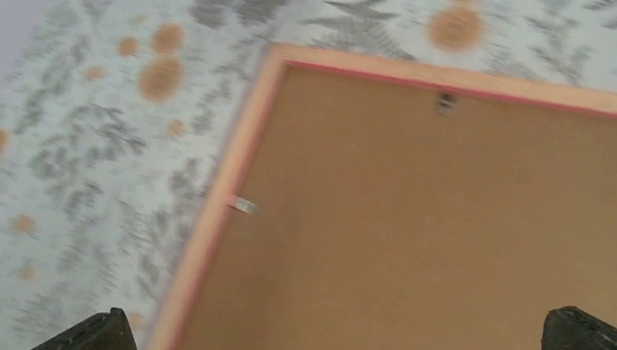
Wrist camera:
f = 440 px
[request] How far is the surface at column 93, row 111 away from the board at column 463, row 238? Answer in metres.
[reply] 0.310 m
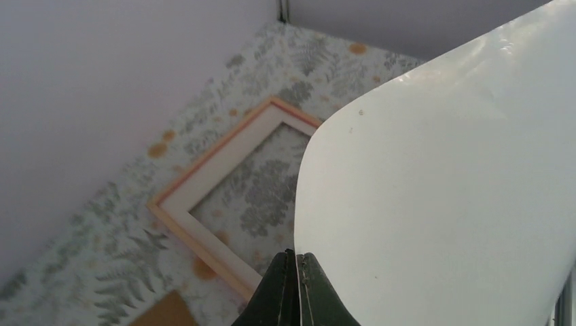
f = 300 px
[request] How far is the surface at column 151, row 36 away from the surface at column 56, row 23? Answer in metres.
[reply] 0.153 m
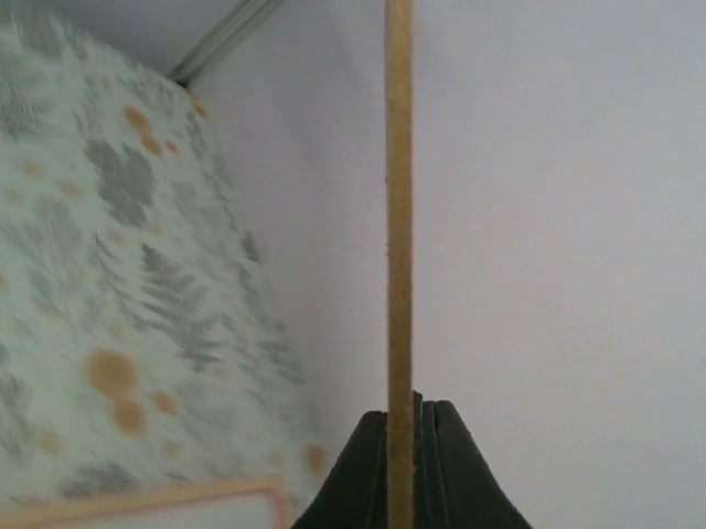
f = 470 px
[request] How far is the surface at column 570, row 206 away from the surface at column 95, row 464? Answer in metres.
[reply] 0.494 m
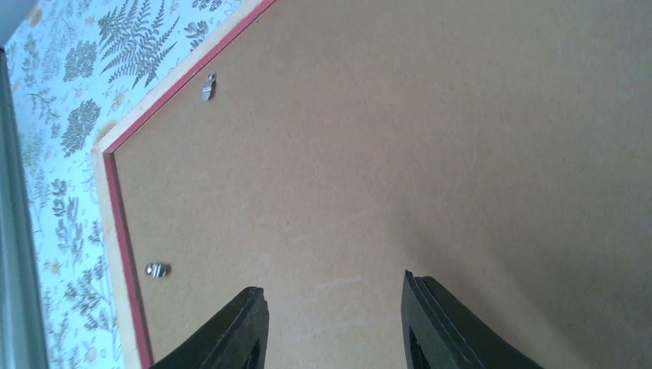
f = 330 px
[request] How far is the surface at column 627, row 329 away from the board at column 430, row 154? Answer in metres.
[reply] 0.100 m
